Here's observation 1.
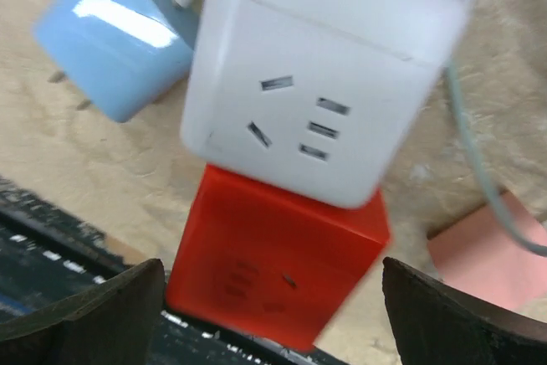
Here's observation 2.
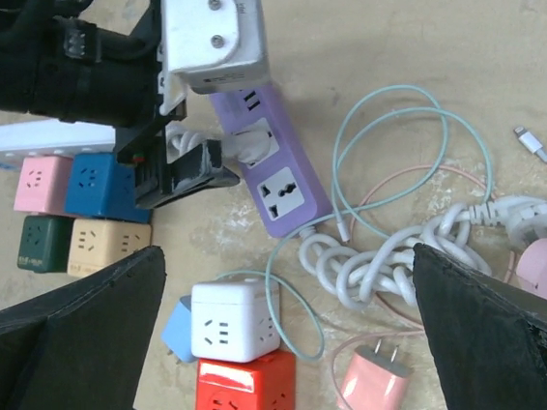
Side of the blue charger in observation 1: left.
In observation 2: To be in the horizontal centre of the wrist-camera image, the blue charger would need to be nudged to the right.
